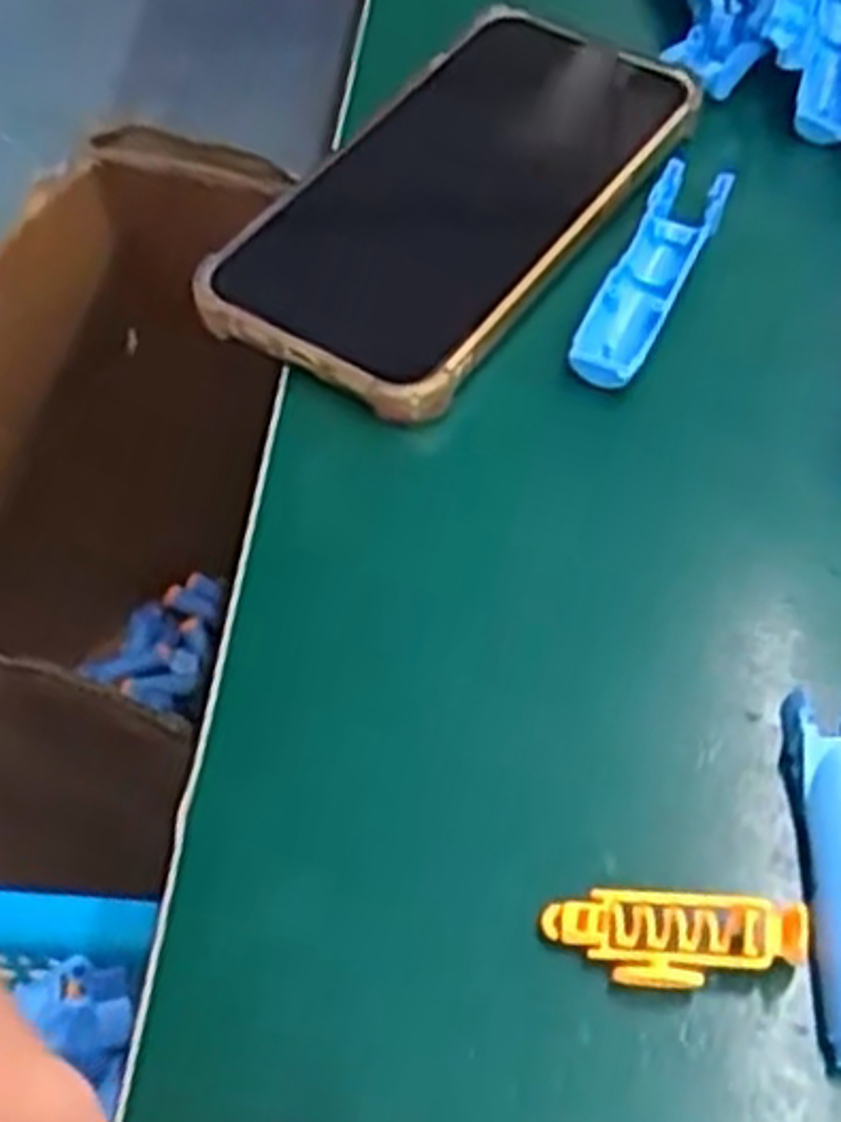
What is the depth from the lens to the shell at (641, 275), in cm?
36.5
